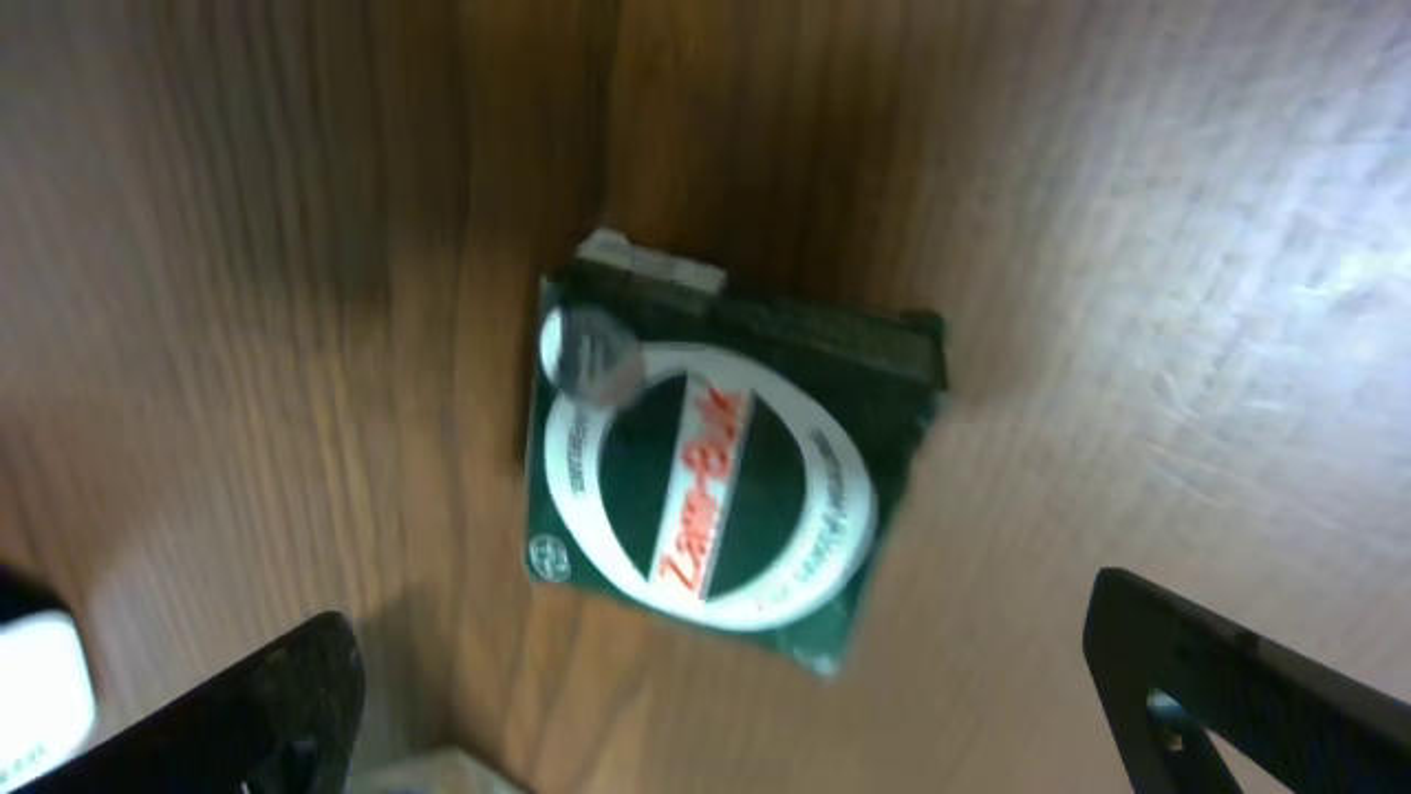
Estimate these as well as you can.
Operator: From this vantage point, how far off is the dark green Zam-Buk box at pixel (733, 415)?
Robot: 110mm
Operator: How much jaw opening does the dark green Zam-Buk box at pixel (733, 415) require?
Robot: 61mm
